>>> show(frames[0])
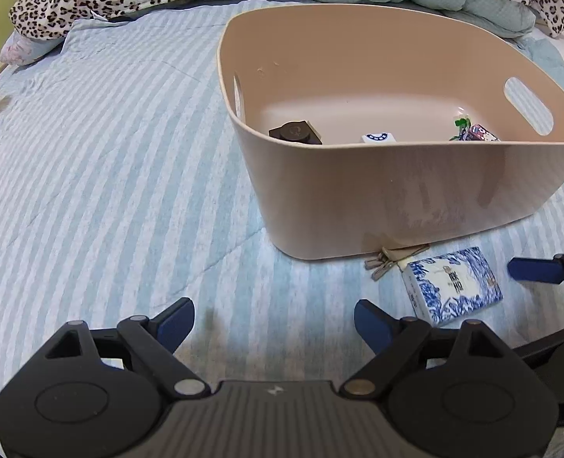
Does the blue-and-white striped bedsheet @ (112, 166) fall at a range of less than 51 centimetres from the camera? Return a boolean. true
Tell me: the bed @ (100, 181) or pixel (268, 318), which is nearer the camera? pixel (268, 318)
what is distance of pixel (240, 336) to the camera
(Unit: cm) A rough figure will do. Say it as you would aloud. seventeen centimetres
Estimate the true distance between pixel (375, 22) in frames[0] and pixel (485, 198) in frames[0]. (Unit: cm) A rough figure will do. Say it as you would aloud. twenty centimetres
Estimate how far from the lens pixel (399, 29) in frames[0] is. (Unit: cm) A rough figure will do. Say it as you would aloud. twenty-three centimetres
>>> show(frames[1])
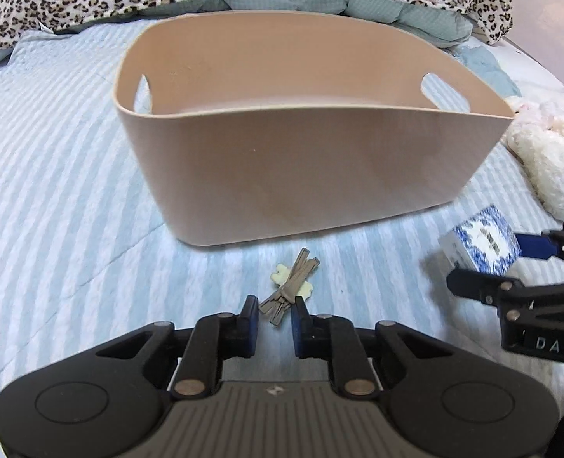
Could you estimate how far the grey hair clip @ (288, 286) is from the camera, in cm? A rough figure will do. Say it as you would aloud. eighteen centimetres
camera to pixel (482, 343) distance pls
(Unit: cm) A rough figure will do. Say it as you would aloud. eighteen centimetres
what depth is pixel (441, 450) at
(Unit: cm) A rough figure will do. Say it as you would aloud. four centimetres
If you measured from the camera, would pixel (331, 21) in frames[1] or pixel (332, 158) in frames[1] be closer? pixel (332, 158) in frames[1]
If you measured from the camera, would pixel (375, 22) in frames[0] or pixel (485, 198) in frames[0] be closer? pixel (485, 198) in frames[0]
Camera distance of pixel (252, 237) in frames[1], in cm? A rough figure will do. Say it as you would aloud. nineteen centimetres
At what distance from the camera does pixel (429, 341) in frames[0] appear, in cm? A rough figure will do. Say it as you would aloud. eight centimetres
